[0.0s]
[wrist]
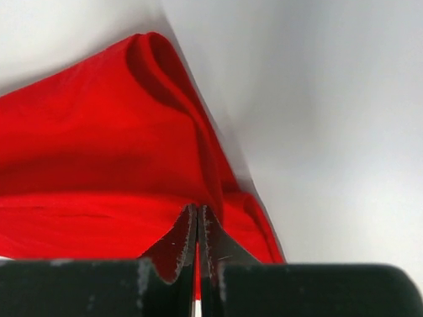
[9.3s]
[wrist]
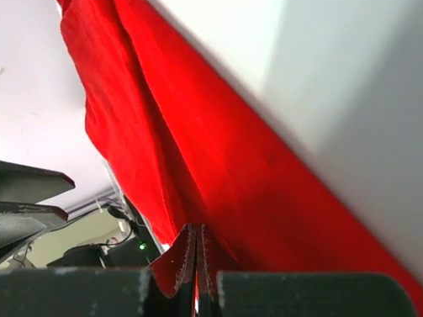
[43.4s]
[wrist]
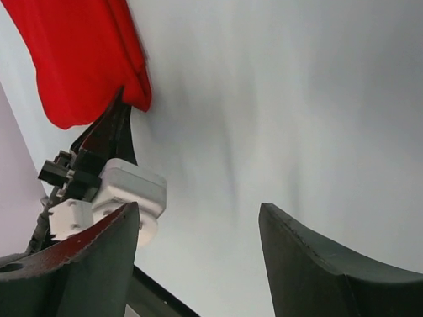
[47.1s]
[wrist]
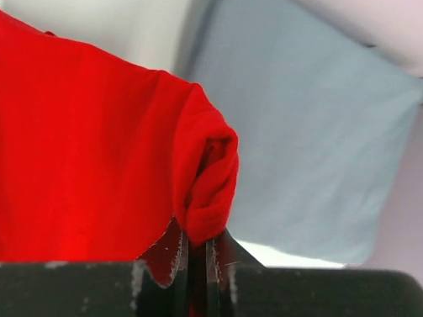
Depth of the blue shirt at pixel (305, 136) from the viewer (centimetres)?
32.7 cm

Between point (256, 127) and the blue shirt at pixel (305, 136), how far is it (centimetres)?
5.8 cm

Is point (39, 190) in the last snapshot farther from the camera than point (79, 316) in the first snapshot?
yes

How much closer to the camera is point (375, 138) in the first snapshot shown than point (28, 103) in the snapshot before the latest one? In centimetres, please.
45.9 cm

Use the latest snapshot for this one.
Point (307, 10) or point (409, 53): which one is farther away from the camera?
point (409, 53)

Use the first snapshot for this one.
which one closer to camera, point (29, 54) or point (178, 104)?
point (178, 104)

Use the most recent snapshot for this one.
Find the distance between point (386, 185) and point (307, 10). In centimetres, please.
20.4 cm

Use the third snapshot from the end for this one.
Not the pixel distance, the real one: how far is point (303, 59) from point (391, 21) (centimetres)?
2.5 cm

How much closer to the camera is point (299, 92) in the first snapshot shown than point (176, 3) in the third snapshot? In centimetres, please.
9.8 cm

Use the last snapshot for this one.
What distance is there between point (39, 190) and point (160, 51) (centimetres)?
15.5 cm

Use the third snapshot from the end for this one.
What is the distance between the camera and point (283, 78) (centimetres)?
9.5 cm

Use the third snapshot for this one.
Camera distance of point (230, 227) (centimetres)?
31.7 cm

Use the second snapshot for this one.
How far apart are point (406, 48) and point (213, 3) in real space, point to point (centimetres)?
6.7 cm

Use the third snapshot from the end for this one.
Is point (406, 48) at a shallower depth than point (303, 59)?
yes

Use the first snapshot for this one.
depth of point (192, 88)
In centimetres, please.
16.8 cm

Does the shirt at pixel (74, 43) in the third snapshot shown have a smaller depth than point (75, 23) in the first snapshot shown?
no

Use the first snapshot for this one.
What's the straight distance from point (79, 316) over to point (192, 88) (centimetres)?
14.6 cm

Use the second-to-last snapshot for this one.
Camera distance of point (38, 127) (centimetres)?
62.9 cm

